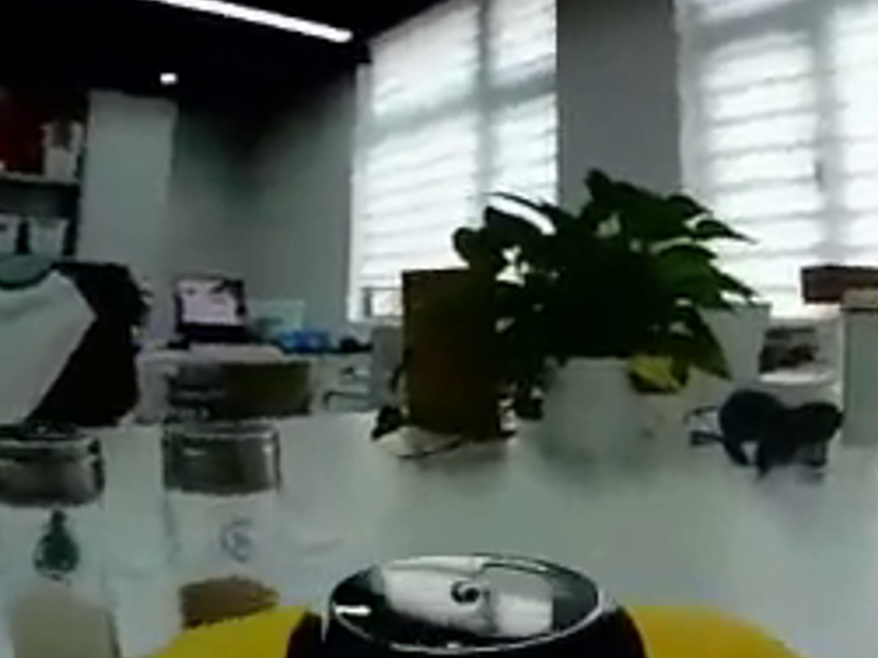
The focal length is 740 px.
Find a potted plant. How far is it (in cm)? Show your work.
Location: (606, 288)
Endpoints: (499, 347), (720, 270)
Apparent span = sqrt((720 - 499)**2 + (347 - 270)**2) = 234 px
True span ~ 29.3 cm
Depth = focal length * true span / apparent span = 740 * 29.3 / 234 = 92.7 cm
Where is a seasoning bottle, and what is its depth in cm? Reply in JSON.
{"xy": [40, 474], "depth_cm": 23.9}
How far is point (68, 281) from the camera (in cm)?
106.5
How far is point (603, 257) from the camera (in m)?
0.90
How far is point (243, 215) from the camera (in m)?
5.37
